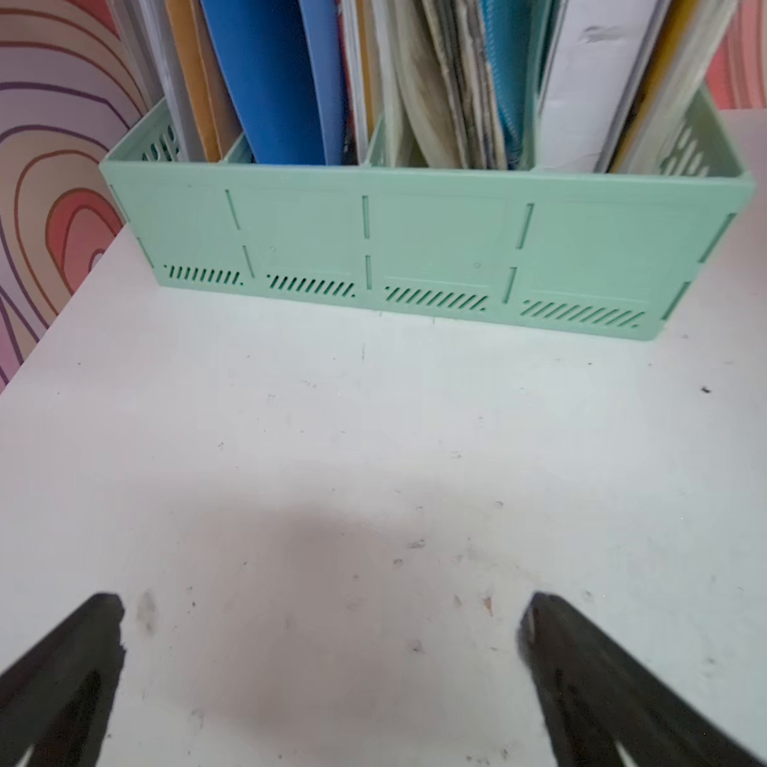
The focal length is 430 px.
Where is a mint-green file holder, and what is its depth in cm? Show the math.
Location: (424, 232)
Endpoints: (128, 228), (738, 213)
Span in the image = sqrt((738 - 128)^2 + (228 - 213)^2) = 610 px
Real span: about 32.0 cm
Depth = focal length * real span / span in the image = 430 * 32.0 / 610 = 22.6 cm
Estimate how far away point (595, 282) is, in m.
0.22
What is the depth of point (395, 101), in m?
0.24
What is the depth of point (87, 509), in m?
0.23
